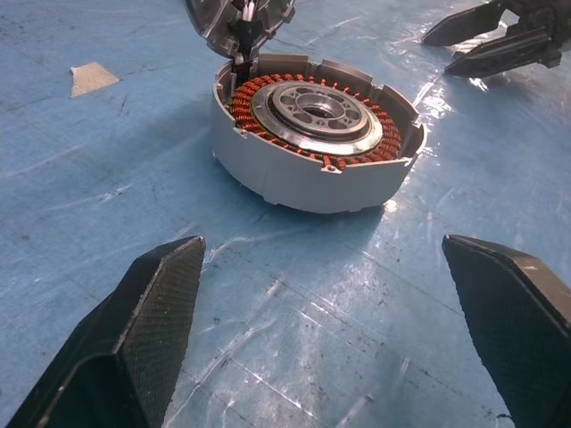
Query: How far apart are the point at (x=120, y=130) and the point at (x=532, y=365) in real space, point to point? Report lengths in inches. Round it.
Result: 7
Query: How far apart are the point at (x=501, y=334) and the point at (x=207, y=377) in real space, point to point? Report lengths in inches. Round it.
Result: 3
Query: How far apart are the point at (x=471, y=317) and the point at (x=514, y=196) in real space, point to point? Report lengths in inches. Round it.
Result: 6
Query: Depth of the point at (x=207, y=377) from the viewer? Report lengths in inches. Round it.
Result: 4
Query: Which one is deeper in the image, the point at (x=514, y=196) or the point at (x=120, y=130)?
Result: point at (x=514, y=196)
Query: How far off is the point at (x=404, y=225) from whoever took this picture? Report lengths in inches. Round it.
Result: 6
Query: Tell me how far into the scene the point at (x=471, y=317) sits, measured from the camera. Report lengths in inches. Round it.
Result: 3
